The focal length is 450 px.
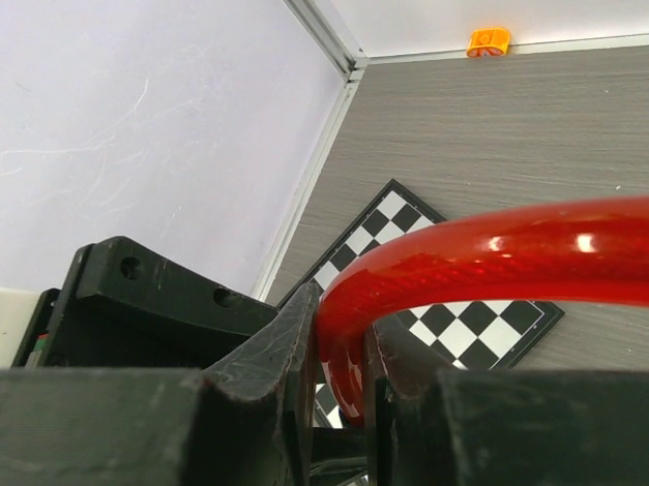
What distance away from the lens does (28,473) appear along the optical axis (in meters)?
0.031

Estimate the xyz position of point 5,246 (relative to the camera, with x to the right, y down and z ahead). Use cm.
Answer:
(-37.4, 0.4, 54.2)

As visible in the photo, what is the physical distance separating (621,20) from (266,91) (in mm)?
540

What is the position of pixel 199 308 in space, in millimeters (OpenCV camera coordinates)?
(-42, 22, 152)

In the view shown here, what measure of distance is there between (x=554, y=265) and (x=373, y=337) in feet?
0.149

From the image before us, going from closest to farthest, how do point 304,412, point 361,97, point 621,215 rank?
point 621,215 → point 304,412 → point 361,97

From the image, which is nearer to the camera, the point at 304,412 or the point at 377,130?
the point at 304,412

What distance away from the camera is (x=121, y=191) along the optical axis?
2.076 feet

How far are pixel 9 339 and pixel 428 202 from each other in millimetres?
577

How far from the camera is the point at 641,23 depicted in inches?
22.06

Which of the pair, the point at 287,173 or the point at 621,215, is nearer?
the point at 621,215

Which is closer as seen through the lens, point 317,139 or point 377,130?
point 377,130

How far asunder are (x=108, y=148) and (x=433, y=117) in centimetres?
47.8

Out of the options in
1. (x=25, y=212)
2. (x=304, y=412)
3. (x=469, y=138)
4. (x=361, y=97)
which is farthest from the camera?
(x=361, y=97)

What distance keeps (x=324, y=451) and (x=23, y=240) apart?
54.7 centimetres

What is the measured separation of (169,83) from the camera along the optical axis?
65.4cm

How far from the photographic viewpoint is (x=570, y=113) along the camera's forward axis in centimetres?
58.1

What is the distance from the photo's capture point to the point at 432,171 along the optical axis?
0.668 meters

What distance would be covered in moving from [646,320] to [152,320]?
1.630ft

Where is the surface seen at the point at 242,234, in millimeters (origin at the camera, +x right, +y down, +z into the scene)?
(-144, -16, 805)

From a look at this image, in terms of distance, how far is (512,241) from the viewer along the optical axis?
6.8cm

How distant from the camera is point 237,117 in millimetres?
751

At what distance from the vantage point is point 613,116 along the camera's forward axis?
0.547m
